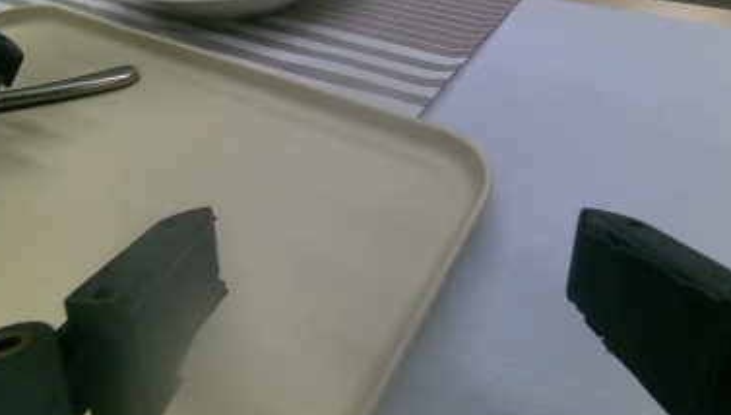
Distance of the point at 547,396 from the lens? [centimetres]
The point at 547,396 sits about 13.2 cm away.
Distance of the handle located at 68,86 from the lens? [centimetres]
The handle located at 68,86 sits about 23.4 cm away.
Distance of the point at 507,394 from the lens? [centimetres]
The point at 507,394 sits about 13.2 cm away.
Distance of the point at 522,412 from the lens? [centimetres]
The point at 522,412 sits about 12.8 cm away.
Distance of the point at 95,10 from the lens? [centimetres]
The point at 95,10 sits about 33.1 cm away.
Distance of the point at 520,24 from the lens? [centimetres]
The point at 520,24 sits about 30.4 cm away.
